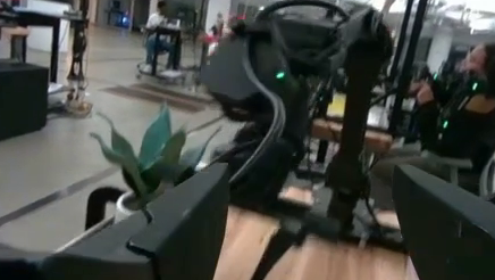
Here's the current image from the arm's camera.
camera-to-person at column 477, row 105 distance ... 1.63 m
camera-to-pixel column 468, row 86 distance ... 1.65 m
camera-to-pixel column 17, row 229 distance ... 2.09 m
camera-to-pixel column 481, row 261 distance ... 0.06 m
